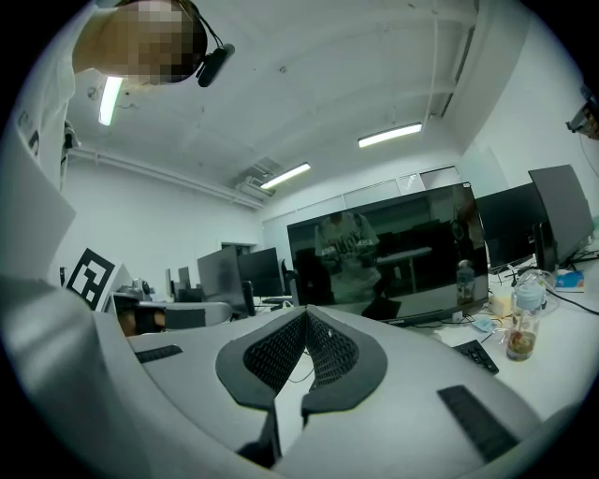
Question: Which one is more in the foreground, point column 217, row 126 or point column 387, row 187? Answer in a sentence.
Answer: It's point column 217, row 126.

Question: How much further away from here is point column 269, row 188 than point column 336, row 132? Tell me briefly.
Answer: 1.08 meters.

Question: whats closer to the camera point column 343, row 219 or point column 279, row 123
Answer in a sentence.
Answer: Point column 343, row 219 is closer.

Question: Can you tell if point column 334, row 110 is more than 1.4 meters away from the camera?
Answer: yes

